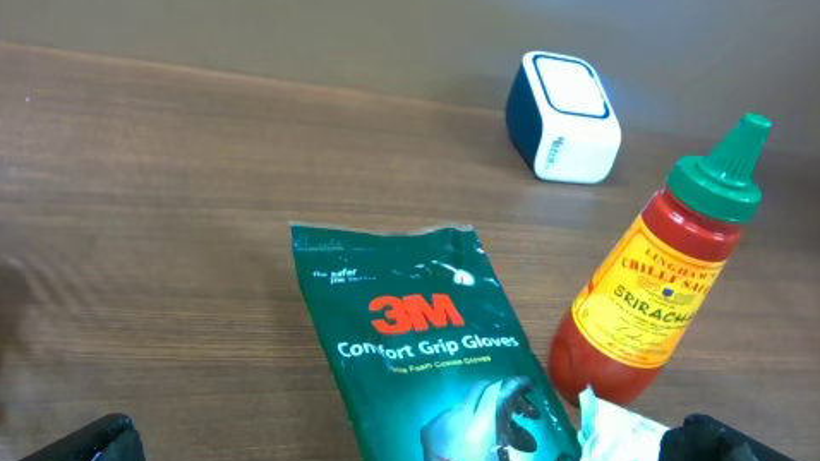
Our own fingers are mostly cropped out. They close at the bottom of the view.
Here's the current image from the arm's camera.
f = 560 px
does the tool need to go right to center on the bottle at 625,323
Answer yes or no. yes
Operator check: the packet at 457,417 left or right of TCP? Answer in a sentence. Aligning the TCP with the packet at 457,417 requires a shift to the right.
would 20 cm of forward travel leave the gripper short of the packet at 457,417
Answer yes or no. no
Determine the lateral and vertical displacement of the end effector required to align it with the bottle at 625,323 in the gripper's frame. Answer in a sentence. Aligning the claw with the bottle at 625,323 in the gripper's frame takes 12 cm right and 10 cm down.
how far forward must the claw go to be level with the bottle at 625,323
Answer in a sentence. The approach depth from the fingertips to the bottle at 625,323 is about 18 cm.
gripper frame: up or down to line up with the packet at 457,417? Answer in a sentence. For pointing at the packet at 457,417, the required vertical shift in the gripper's frame is down.
